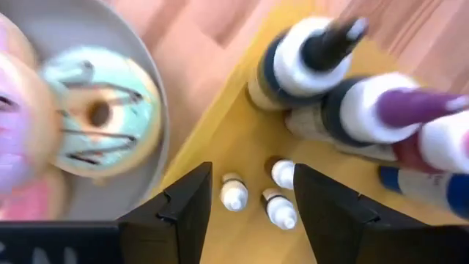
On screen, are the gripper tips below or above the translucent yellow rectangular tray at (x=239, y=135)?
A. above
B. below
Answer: B. below
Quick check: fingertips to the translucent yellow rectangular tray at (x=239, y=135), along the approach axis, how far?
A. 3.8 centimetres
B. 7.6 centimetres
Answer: B. 7.6 centimetres
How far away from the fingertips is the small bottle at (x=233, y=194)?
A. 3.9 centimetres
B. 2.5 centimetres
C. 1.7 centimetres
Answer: A. 3.9 centimetres
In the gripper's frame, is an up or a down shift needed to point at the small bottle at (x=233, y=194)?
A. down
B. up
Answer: A. down
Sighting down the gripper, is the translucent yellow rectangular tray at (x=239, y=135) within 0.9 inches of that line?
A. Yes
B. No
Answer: A. Yes
